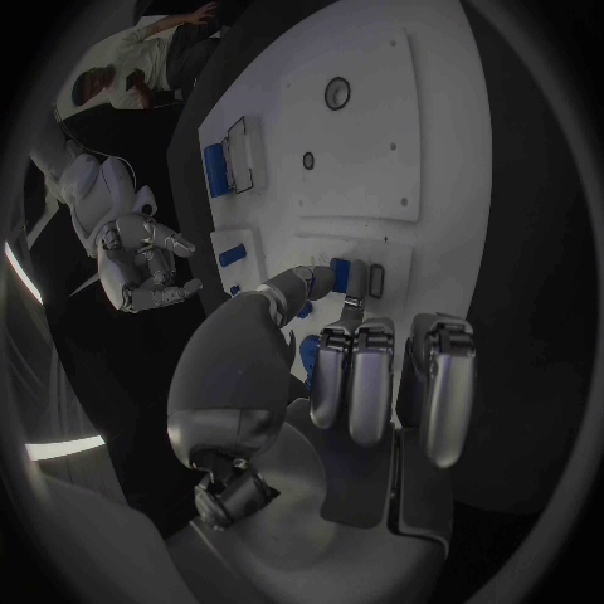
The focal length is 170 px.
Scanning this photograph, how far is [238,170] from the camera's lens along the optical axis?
0.173m

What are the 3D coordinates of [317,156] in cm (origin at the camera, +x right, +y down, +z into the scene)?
(1.1, -9.7, 12.2)

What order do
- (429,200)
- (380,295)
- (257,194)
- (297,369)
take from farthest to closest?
(297,369) → (257,194) → (380,295) → (429,200)

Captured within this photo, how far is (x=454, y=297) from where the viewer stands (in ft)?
0.328

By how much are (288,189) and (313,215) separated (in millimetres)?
42

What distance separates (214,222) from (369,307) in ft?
0.988

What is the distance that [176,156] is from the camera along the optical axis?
1.120 feet

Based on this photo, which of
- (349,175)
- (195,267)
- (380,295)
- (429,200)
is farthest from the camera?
(195,267)

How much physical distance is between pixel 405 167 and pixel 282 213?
13.0 cm

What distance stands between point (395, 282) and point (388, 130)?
3.52 inches

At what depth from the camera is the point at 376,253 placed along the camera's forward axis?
12.4 centimetres

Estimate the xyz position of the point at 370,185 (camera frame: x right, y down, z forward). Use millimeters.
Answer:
(47, -68, 107)

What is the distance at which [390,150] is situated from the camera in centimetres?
8.8

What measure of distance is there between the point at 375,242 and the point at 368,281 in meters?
0.027

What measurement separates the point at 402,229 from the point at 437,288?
4.6 cm

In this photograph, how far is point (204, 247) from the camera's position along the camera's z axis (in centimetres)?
38.9

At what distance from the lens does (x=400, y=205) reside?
9.9cm

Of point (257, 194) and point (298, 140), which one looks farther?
point (257, 194)

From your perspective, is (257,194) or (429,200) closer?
(429,200)

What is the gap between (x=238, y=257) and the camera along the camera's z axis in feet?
0.739

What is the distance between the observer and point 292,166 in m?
0.141

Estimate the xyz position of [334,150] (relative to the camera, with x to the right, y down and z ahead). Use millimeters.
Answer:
(23, -95, 112)

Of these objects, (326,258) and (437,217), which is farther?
(326,258)
